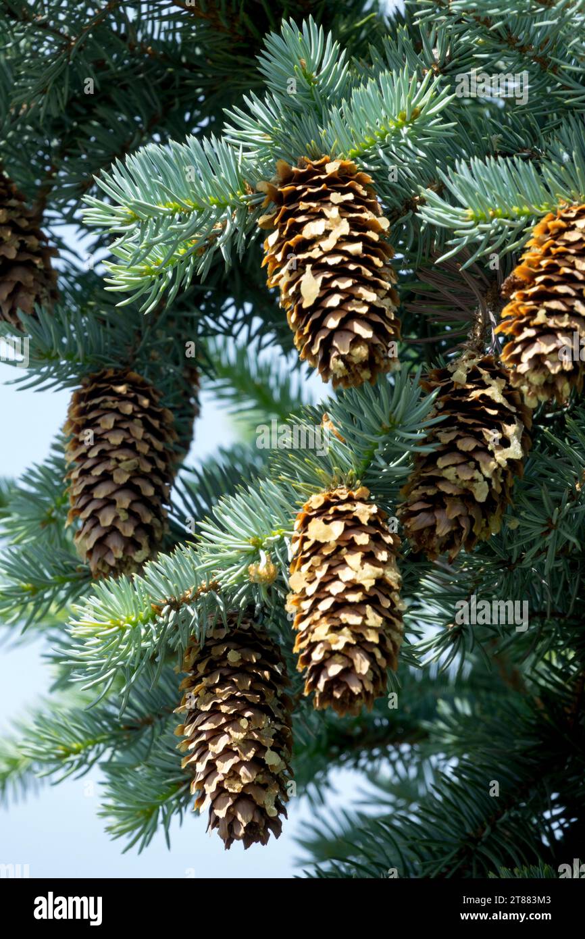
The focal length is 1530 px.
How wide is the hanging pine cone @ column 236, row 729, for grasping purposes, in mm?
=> About 40 mm.
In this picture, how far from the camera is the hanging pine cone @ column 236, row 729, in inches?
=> 20.9 in from the camera.
